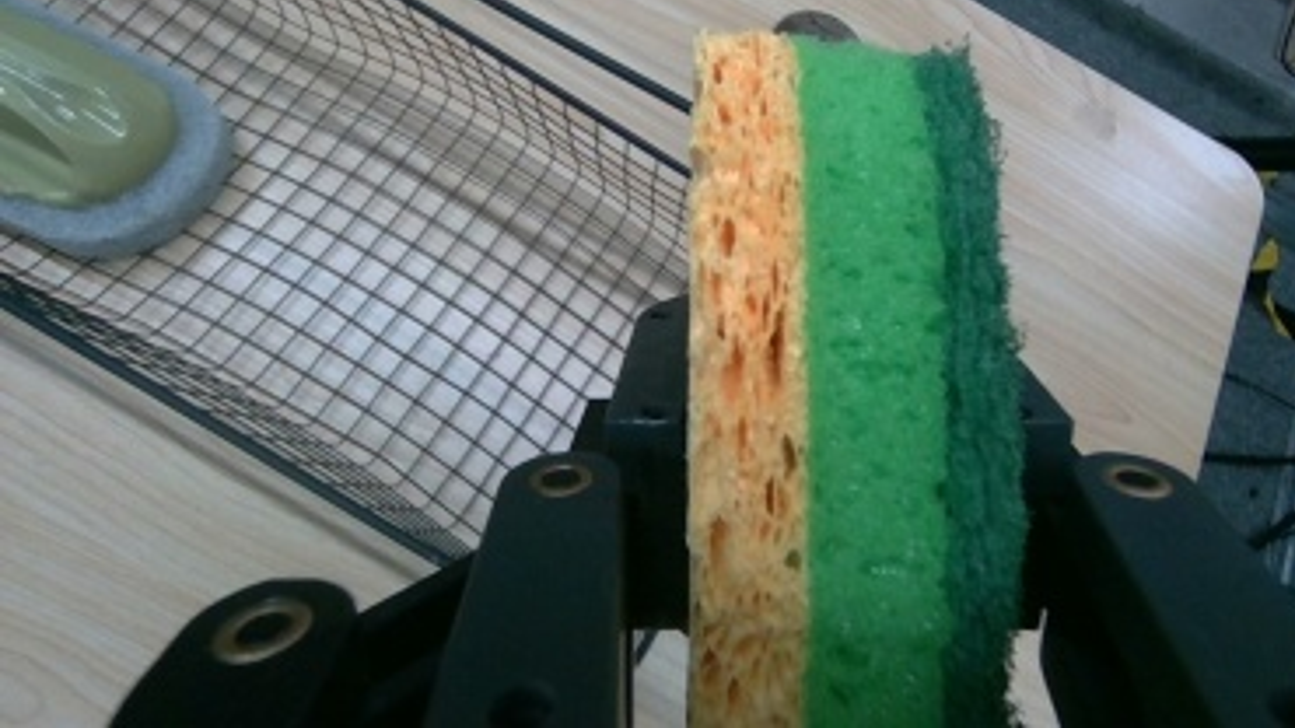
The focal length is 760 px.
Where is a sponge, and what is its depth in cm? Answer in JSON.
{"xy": [117, 138], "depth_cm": 26.6}
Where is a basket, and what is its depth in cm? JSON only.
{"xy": [379, 320], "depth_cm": 29.6}
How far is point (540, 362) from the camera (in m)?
0.302
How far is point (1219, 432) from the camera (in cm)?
106.3
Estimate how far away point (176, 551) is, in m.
0.258
